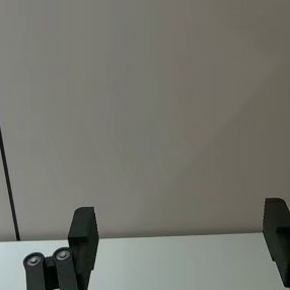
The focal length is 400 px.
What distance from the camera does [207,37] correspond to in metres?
0.432

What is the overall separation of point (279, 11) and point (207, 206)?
267 mm

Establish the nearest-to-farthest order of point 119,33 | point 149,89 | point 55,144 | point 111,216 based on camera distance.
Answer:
point 119,33 → point 149,89 → point 55,144 → point 111,216

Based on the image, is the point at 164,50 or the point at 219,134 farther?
the point at 219,134

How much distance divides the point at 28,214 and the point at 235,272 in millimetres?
279

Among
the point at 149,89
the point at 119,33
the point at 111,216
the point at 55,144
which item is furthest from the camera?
the point at 111,216

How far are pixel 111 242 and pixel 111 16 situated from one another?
301 millimetres

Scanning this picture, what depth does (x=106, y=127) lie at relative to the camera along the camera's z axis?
48.7 centimetres

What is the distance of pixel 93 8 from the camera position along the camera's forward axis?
419mm

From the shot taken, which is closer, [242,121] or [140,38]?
[140,38]

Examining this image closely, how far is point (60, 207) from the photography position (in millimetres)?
543

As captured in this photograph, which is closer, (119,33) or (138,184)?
(119,33)

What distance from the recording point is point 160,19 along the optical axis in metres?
0.424

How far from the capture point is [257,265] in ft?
1.672

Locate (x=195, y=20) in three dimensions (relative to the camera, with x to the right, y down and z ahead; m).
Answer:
(0.055, -0.135, 0.424)

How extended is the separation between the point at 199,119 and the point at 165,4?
14.2cm

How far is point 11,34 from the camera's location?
43.4 cm

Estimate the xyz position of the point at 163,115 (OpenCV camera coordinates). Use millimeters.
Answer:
(23, -36, 479)

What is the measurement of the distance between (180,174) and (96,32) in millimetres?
209

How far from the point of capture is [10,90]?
0.465m

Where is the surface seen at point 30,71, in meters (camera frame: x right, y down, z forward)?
(-0.128, -0.083, 0.454)

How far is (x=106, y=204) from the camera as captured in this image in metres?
0.541

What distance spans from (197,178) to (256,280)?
142mm
